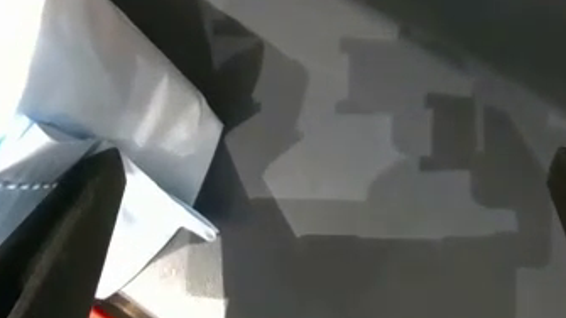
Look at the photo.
Operator: What distance is the spot at 244,26 from the camera at (millimeters)? Roughly is fine.
Robot: It's 195 mm away.
Operator: Find the real distance, not the image one, between the spot at 386,139 and the spot at 467,112. (in millimeters) Roughly is fine.
Robot: It's about 28 mm.
Operator: depth from camera for the spot at 485,49
(in millimeters) Roughly is fine.
Robot: Estimated at 183 mm.
